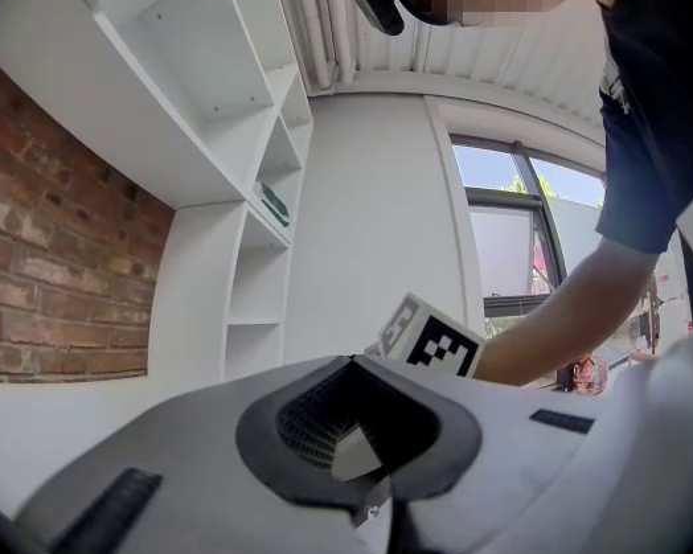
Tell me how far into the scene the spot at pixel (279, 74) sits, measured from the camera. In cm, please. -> 49.6
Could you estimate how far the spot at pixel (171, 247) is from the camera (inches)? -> 15.6
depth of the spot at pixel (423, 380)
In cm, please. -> 8.0
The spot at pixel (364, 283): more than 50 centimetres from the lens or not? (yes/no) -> Yes.
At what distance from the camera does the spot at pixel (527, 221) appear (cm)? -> 139.2
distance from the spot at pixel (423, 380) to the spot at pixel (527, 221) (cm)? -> 214.2
